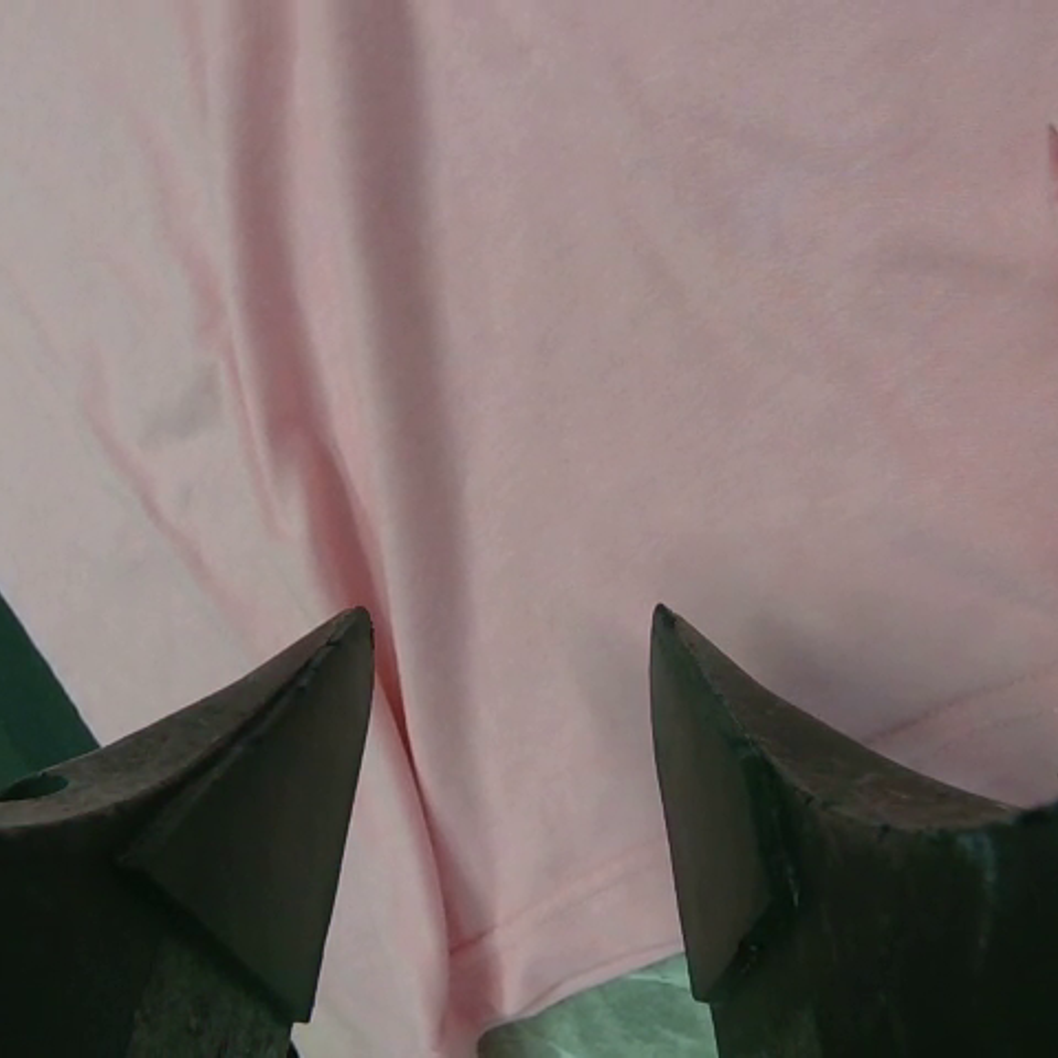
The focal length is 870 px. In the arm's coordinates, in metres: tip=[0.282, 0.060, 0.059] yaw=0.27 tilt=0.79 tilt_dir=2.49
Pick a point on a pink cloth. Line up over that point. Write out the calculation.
Pink cloth: at (499, 325)
Where the gripper would land: (633, 555)
Gap right in the picture ≈ -0.033 m
Gap up in the picture ≈ 0.049 m
Picture right, in the arm's axes = (cos(yaw), sin(yaw)) = (cos(0.27), sin(0.27)) = (0.964, 0.267)
Picture up, in the arm's axes = (-sin(yaw), cos(yaw)) = (-0.267, 0.964)
Move = gap right × picture right + gap up × picture up = -0.033 × (0.964, 0.267) + 0.049 × (-0.267, 0.964) = (-0.045, 0.038) m
Goal = tip + move = (0.282, 0.060) + (-0.045, 0.038) = (0.237, 0.098) m
Length of the move = √((-0.045)² + 0.038²) = 0.059 m
Lined up to begin with (within 0.02 m)? 0.059 ≥ 0.02, so no
